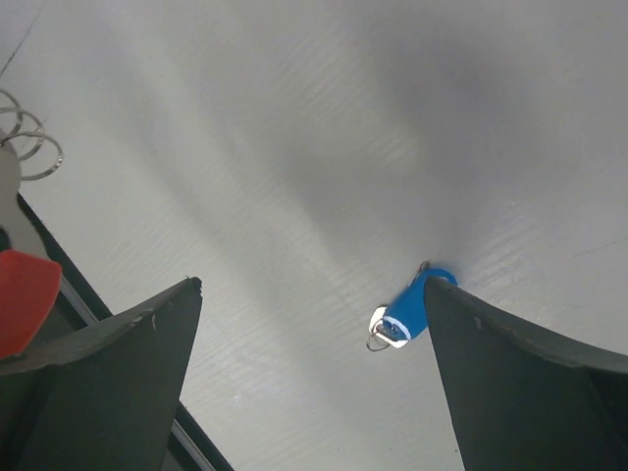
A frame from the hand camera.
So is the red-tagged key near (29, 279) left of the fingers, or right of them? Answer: left
